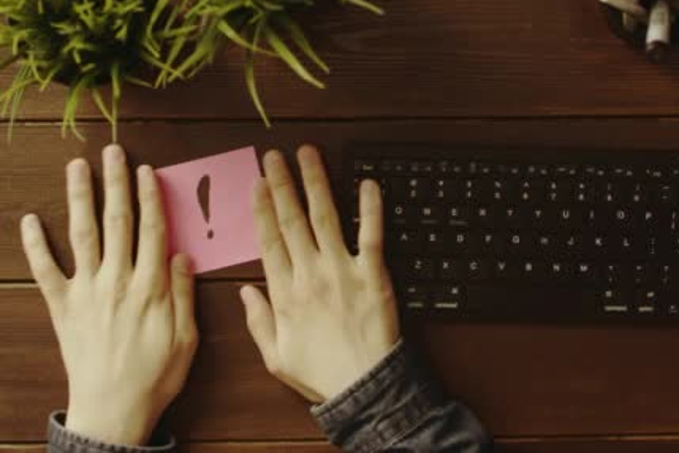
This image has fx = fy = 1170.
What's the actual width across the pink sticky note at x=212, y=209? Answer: About 7.9 cm across.
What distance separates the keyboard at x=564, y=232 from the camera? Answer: About 81.4 cm.
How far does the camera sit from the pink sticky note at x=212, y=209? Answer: That's 81.3 cm.
